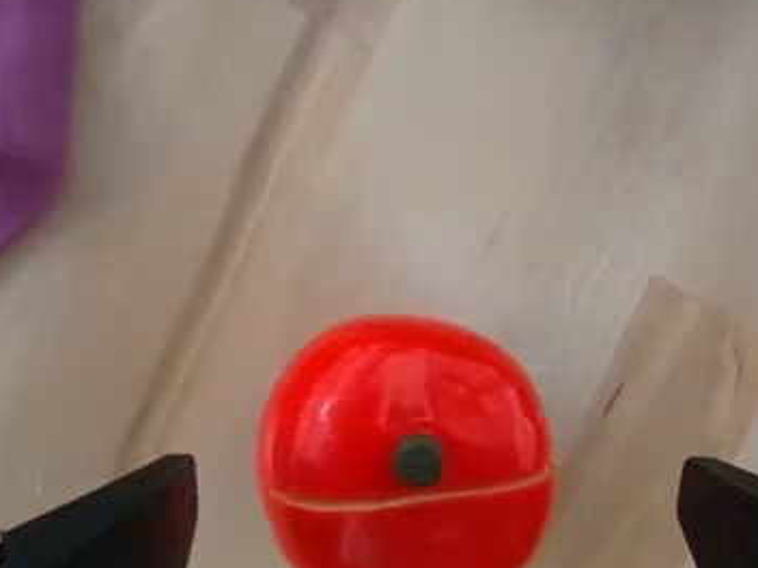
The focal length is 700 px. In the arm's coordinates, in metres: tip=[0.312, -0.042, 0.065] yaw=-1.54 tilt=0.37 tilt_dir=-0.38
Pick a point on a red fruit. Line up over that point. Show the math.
Red fruit: at (405, 498)
Where the gripper would land: (439, 482)
Gap right in the image ≈ -0.004 m
Gap up in the image ≈ -0.003 m
Image right, in the arm's axes = (cos(yaw), sin(yaw)) = (cos(-1.54), sin(-1.54)) = (0.031, -1.000)
Image up, in the arm's axes = (-sin(yaw), cos(yaw)) = (1.000, 0.031)
Move = gap right * image right + gap up * image up = -0.004 * (0.031, -1.000) + (-0.003) * (1.000, 0.031) = (-0.003, 0.004) m
New position = tip + move = (0.312, -0.042) + (-0.003, 0.004) = (0.309, -0.038) m
Distance to move = sqrt((-0.003)^2 + 0.004^2) = 0.005 m
Lined up already (within 0.02 m)? 0.005 < 0.02, so yes
